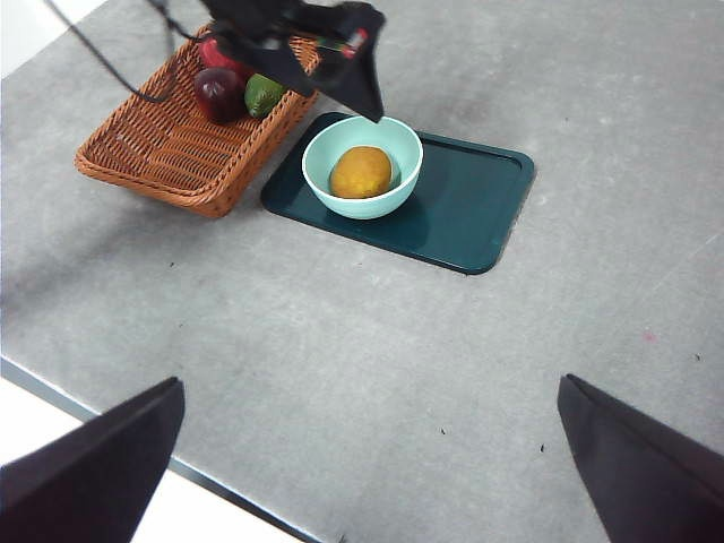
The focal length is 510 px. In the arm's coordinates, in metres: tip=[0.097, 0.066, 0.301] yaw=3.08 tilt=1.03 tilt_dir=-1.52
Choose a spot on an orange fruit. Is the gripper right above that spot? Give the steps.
Orange fruit: at (360, 173)
Going straight down, the gripper lands: below the picture
Offset right in the picture ~ -0.052 m
Offset up in the picture ~ 0.328 m
Picture right, in the arm's axes = (cos(yaw), sin(yaw)) = (cos(3.08), sin(3.08)) = (-0.998, 0.062)
Picture up, in the arm's axes = (-sin(yaw), cos(yaw)) = (-0.062, -0.998)
Move = offset right * picture right + offset up * picture up = -0.052 * (-0.998, 0.062) + 0.328 * (-0.062, -0.998) = (0.032, -0.331) m
Target = tip + move = (0.097, 0.066) + (0.032, -0.331) = (0.129, -0.265) m
Length of the move = sqrt(0.032**2 + (-0.331)**2) = 0.333 m
Lined up (within 0.02 m)? 0.333 >= 0.02, so no
